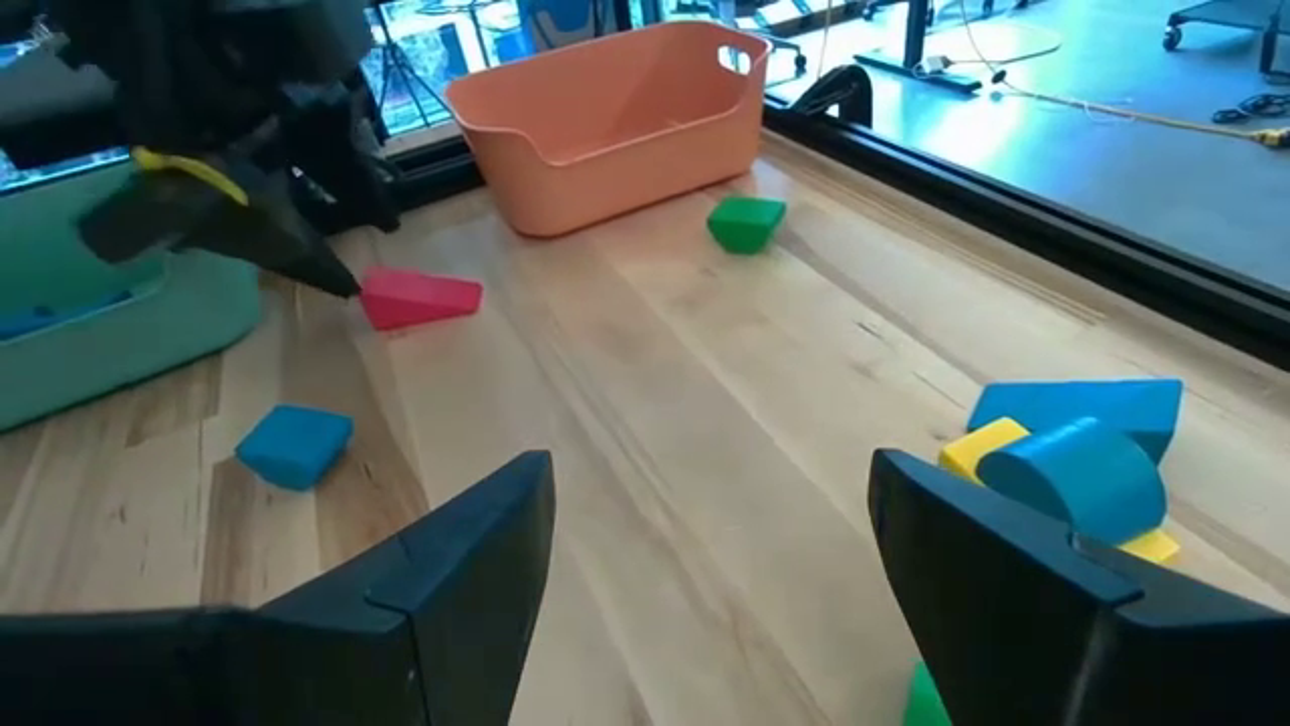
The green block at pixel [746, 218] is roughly 1.5 inches across.
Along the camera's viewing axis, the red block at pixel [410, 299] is 14.2 inches out.
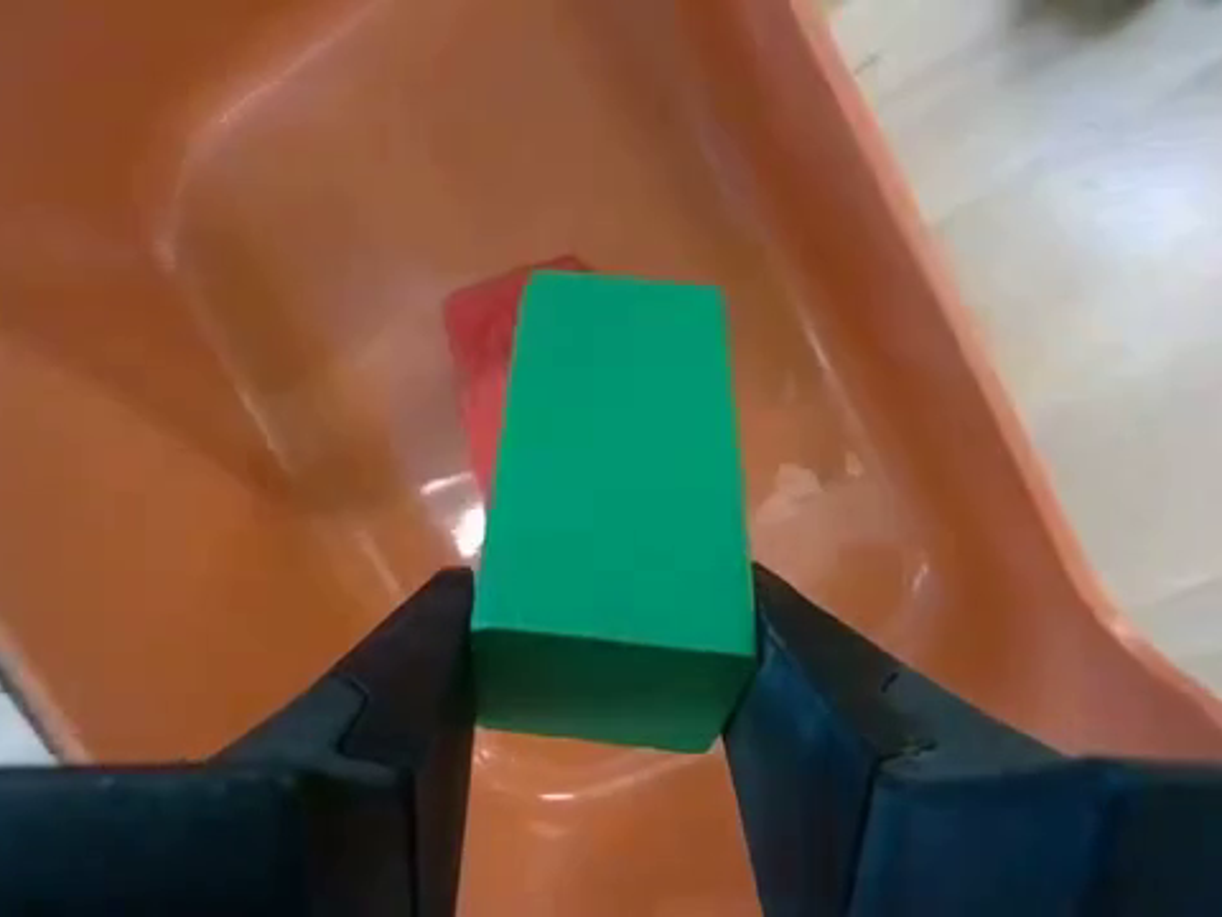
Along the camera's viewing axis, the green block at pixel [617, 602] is 3.5 inches out.
